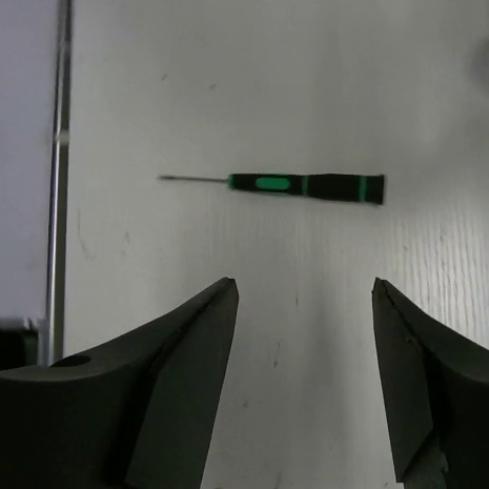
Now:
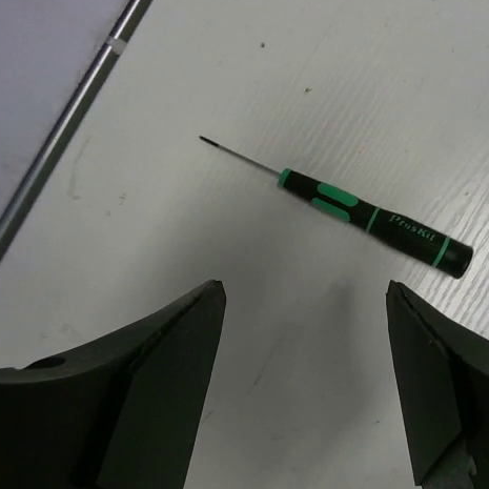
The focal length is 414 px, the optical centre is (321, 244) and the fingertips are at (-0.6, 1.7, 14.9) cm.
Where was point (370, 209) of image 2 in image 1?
[301, 179]
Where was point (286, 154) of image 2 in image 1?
[224, 164]
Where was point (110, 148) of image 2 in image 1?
[98, 210]
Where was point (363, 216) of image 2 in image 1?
[298, 184]
